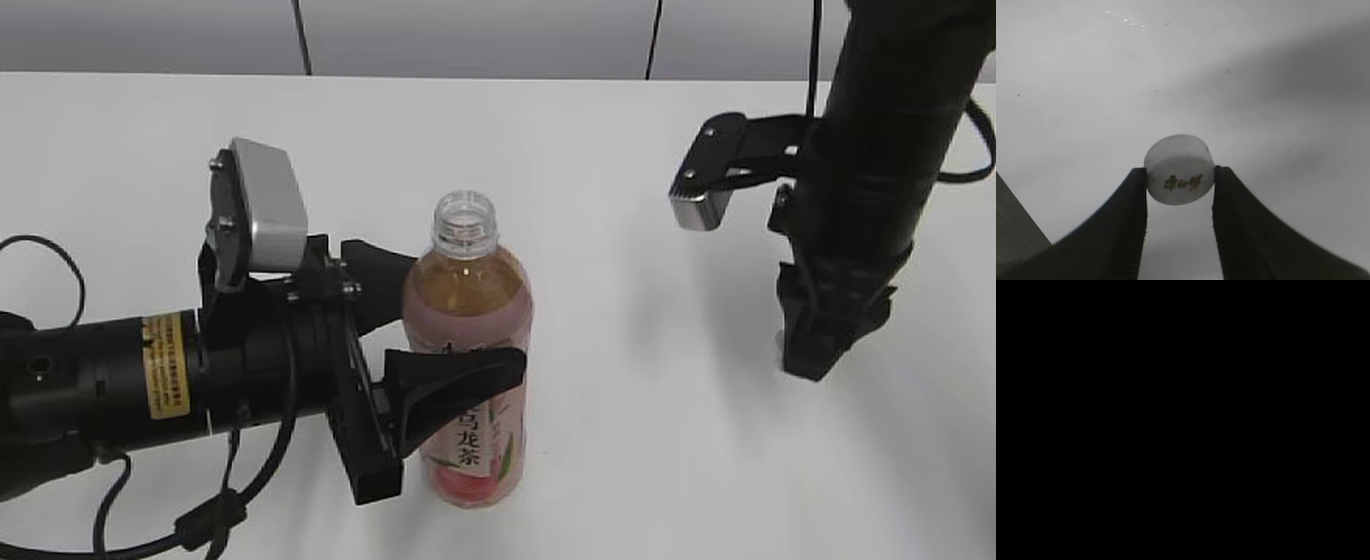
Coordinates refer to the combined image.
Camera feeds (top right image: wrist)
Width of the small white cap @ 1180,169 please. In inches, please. 1.0 in.
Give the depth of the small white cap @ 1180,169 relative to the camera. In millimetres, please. 107 mm.
